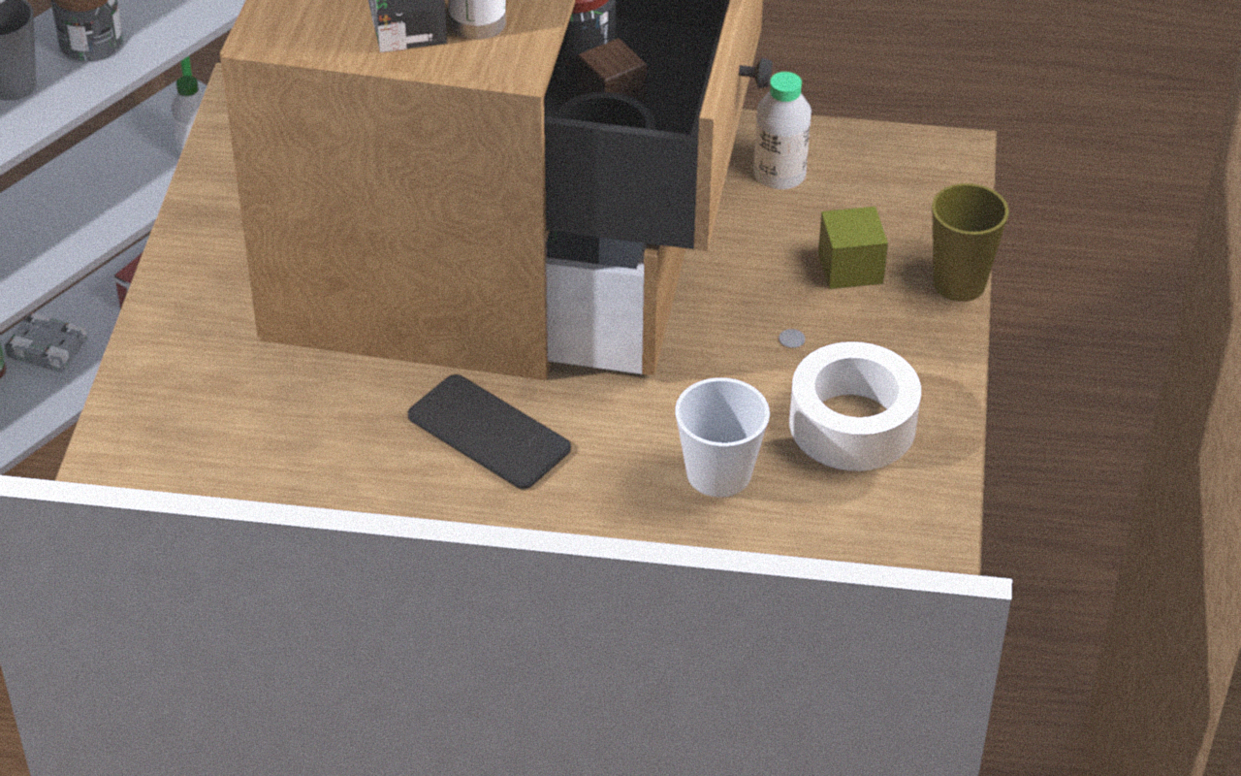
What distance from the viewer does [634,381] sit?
7.616 feet

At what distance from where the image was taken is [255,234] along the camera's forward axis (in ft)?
7.402

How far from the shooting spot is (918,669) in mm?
2008

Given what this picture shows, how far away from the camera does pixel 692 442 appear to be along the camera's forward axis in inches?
85.48

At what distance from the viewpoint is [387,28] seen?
210.6cm

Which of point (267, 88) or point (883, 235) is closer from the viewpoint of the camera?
point (267, 88)

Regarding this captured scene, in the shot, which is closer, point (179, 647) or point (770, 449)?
point (179, 647)

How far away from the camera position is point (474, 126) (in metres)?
2.118

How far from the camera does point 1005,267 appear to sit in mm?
3803

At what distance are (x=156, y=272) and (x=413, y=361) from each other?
0.281 metres

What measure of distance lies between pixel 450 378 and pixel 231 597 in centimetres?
35.1

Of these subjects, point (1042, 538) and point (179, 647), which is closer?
point (179, 647)

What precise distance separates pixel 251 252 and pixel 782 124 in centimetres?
54.0

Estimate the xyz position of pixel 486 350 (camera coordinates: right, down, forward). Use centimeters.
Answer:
(-12.3, -3.4, 230.7)

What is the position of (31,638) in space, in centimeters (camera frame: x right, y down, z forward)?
(-49.8, 21.2, 213.0)

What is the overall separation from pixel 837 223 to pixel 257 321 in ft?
1.819

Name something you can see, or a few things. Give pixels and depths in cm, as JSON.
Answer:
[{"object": "bottle", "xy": [781, 134], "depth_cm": 246.1}]

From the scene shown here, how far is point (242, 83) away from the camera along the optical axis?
2.132 m
